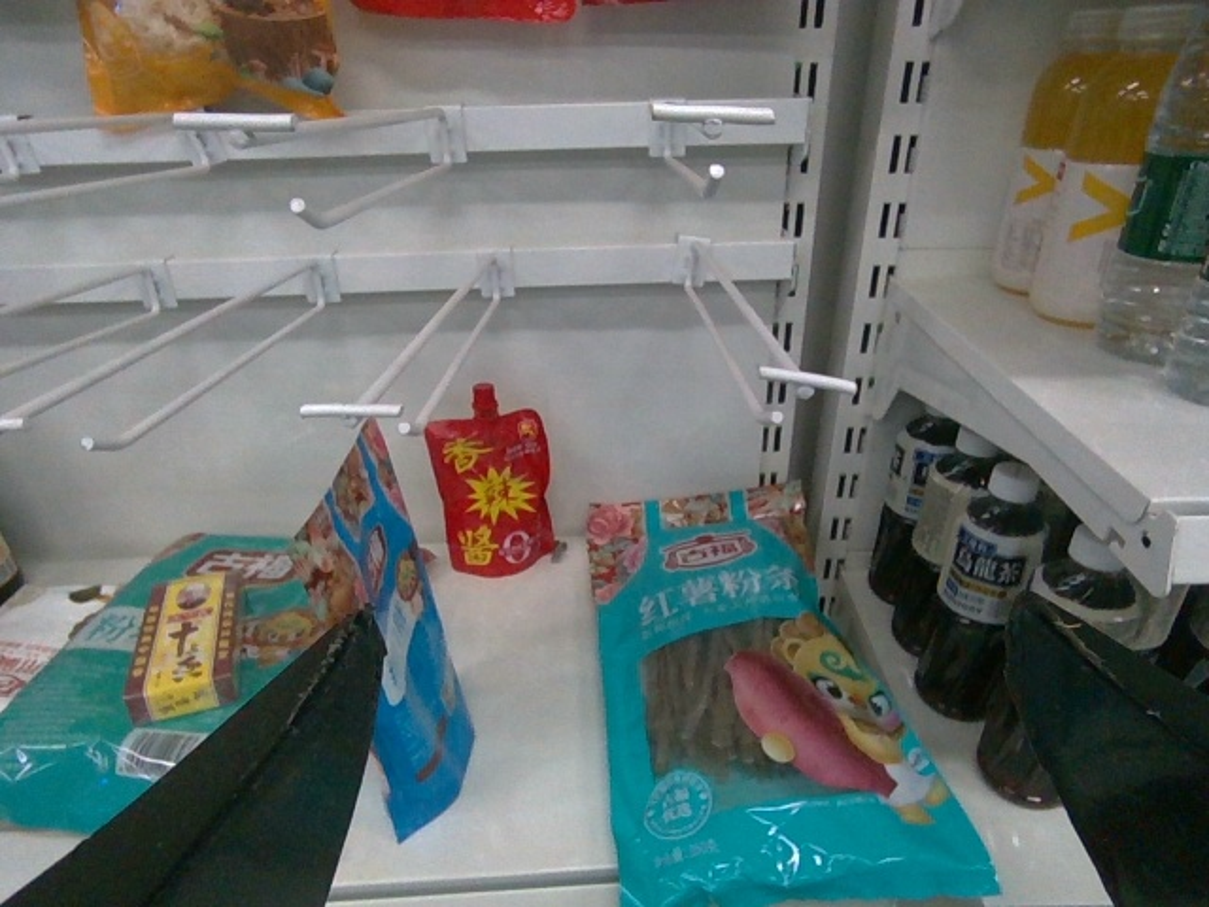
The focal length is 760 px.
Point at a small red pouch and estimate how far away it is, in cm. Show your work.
Pixel: (490, 484)
Edge pixels: (439, 491), (550, 467)
Span in the image = √((550 - 439)² + (491 - 467)²) = 114 px
Real span ≈ 9.5 cm
Depth = focal length · real span / span in the image = 760 · 9.5 / 114 = 63.3 cm
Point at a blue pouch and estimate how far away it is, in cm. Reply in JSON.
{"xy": [407, 662], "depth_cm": 43.7}
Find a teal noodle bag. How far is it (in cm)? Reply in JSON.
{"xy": [767, 700], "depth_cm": 48.0}
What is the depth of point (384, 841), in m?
0.450
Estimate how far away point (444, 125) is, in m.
0.511
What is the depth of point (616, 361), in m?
0.645
